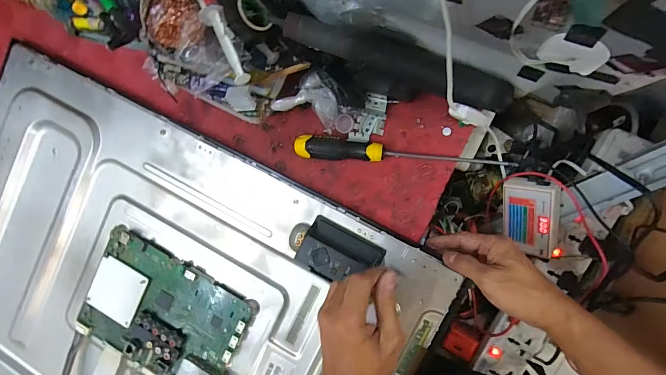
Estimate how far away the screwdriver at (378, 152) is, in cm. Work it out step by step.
Edge pixels: (294, 145), (518, 166)
True span across the line of sight ≈ 26.1 cm
Span in the image = sqrt((518 - 294)^2 + (166 - 145)^2) = 225 px
Focal length ≈ 370 px
Depth = focal length * true span / span in the image = 370 * 26.1 / 225 = 42.9 cm
